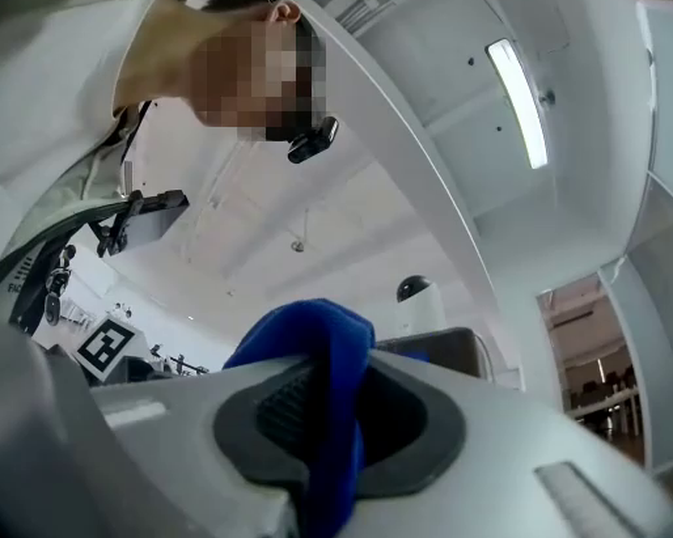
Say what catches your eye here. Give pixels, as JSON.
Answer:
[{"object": "cloth", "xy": [346, 369]}]

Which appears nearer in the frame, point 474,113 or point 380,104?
point 380,104

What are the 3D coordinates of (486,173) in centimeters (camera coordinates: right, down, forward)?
(211.6, -131.9, 217.1)

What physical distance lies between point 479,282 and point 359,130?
5.090 feet

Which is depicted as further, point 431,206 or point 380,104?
point 431,206

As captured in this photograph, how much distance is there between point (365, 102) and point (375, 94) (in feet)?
0.170

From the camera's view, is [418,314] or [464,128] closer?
[418,314]

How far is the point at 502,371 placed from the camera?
170.40 inches

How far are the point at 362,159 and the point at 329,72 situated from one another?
1.787 m

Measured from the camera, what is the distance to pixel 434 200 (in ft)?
3.258

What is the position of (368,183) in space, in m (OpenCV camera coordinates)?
(0.433, -1.158, 2.519)

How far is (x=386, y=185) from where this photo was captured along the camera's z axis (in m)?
2.487

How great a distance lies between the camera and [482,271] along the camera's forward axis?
1381 millimetres

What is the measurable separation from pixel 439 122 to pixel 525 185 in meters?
1.732

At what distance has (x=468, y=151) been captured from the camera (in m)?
2.020

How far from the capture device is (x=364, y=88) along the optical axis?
24.72 inches

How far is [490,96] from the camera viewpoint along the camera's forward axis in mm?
1340

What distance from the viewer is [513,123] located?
4.988 feet
